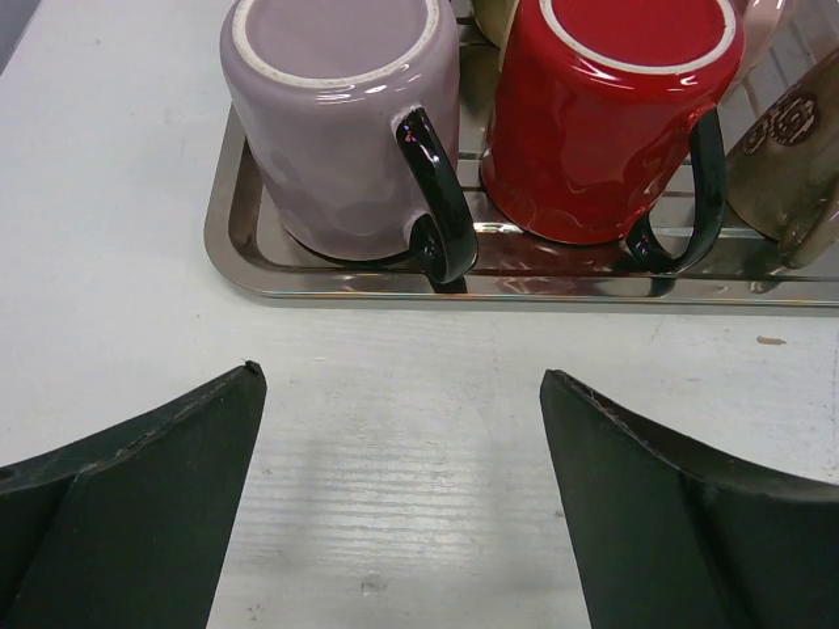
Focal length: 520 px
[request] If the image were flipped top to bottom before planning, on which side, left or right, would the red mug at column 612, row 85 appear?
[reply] right
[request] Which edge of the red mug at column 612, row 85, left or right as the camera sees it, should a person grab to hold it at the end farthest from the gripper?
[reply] right
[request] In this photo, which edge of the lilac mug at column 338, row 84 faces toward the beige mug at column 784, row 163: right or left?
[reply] right
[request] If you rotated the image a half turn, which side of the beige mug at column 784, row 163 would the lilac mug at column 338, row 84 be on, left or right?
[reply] right
